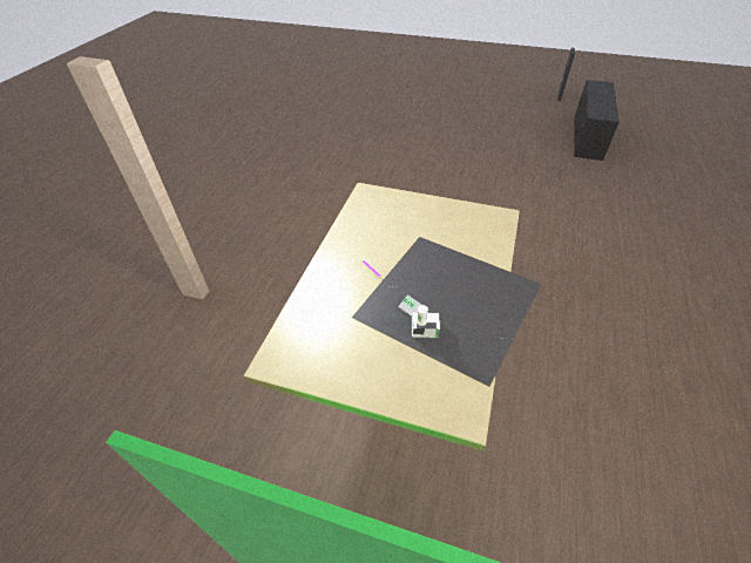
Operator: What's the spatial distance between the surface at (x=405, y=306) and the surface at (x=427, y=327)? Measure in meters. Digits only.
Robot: 0.10
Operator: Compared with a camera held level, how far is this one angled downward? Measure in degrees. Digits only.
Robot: 47
